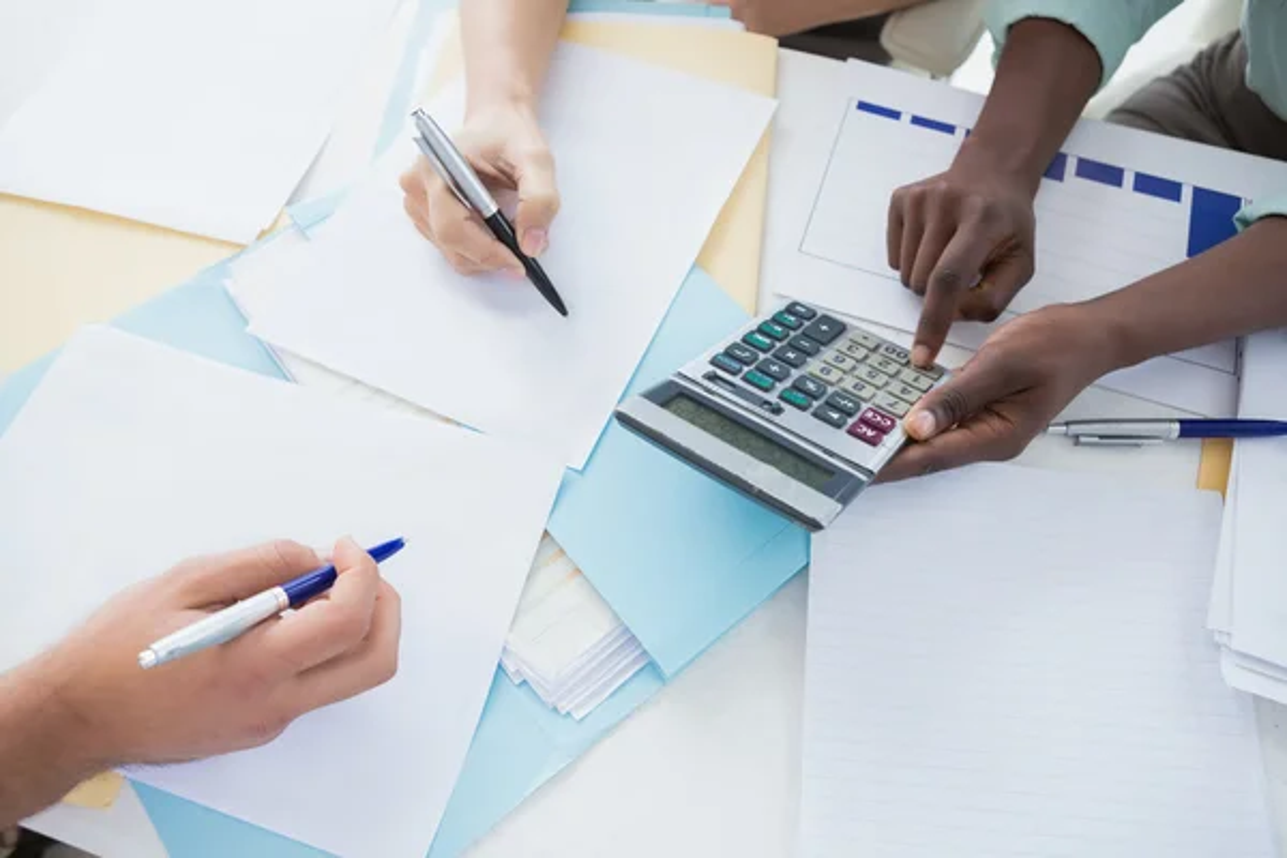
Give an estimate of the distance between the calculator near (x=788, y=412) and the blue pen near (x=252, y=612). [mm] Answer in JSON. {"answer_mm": 282}
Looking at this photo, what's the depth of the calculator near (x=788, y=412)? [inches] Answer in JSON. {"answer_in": 27.6}
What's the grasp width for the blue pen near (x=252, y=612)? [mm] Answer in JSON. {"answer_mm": 12}
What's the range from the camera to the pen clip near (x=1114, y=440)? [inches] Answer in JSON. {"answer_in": 29.6}
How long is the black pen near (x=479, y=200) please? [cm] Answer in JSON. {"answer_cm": 14.1}
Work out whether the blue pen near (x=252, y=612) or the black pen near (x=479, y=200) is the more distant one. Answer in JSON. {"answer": "black pen"}
